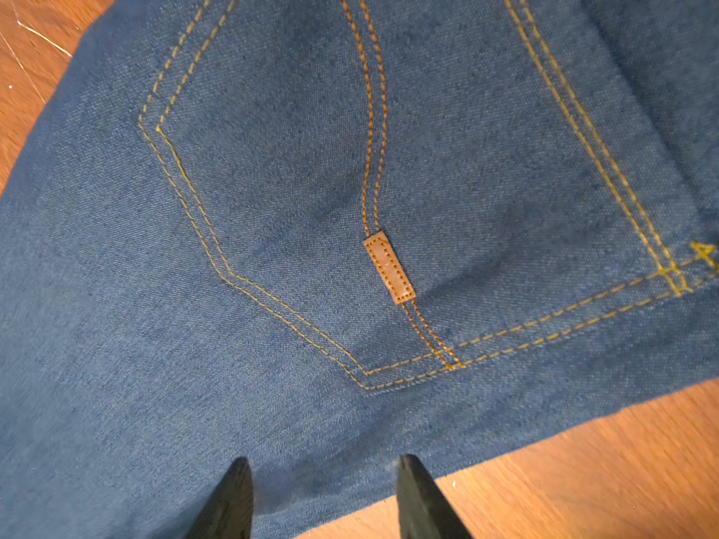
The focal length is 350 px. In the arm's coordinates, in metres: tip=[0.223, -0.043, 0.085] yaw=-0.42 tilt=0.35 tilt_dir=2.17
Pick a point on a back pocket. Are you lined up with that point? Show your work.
Back pocket: pixel (306, 189)
Where the gripper would land: (363, 360)
Error right in the image ~ -0.023 m
Error up in the image ~ 0.067 m
Image right, in the arm's axes = (cos(yaw), sin(yaw)) = (cos(-0.42), sin(-0.42)) = (0.913, -0.408)
Image up, in the arm's axes = (-sin(yaw), cos(yaw)) = (0.408, 0.913)
Move = error right * image right + error up * image up = -0.023 * (0.913, -0.408) + 0.067 * (0.408, 0.913) = (0.006, 0.071) m
Goal = tip + move = (0.223, -0.043) + (0.006, 0.071) = (0.229, 0.028) m
Length of the move = sqrt(0.006**2 + 0.071**2) = 0.071 m
Lined up (within 0.02 m)? 0.071 >= 0.02, so no
